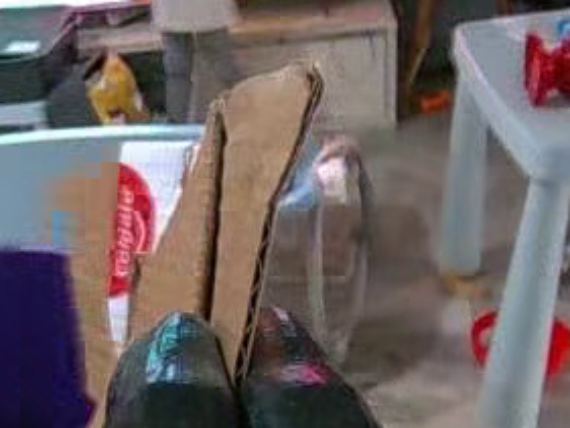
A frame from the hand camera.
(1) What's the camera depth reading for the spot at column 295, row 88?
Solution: Its depth is about 110 mm.
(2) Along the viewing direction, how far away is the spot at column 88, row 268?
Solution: I'd say 160 mm.
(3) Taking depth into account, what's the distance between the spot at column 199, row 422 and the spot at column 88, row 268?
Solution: Best guess: 100 mm.
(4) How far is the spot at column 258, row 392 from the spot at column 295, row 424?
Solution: Best guess: 8 mm.
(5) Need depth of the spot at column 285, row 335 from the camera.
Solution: 94 mm, roughly.
